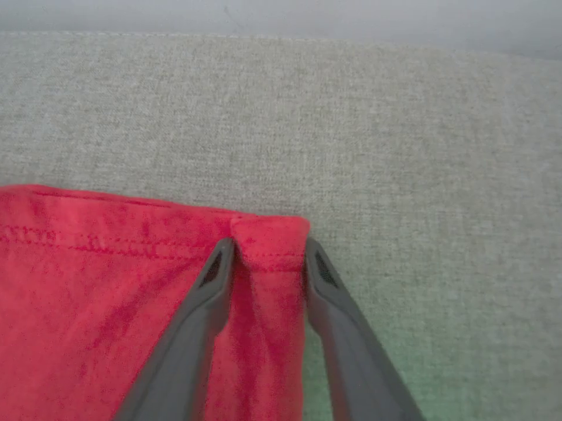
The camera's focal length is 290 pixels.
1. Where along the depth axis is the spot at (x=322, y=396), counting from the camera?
94mm
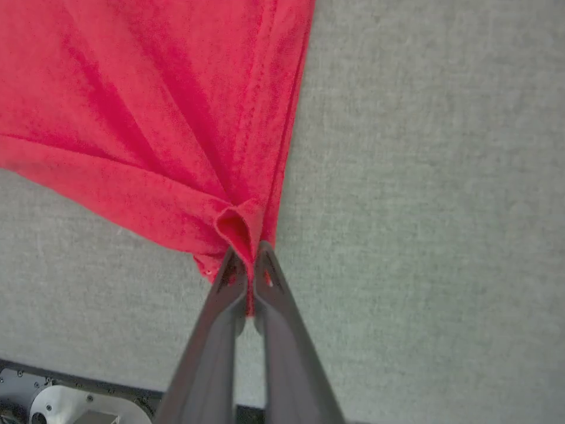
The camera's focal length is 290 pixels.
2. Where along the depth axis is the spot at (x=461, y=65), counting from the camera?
104mm
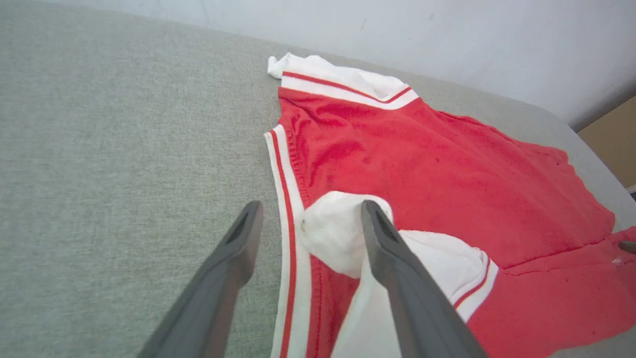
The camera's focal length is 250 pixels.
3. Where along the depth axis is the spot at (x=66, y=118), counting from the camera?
156mm
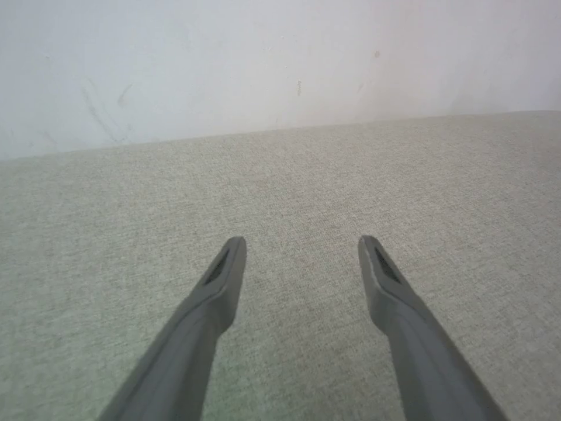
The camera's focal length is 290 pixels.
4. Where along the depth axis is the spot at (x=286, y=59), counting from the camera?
388mm
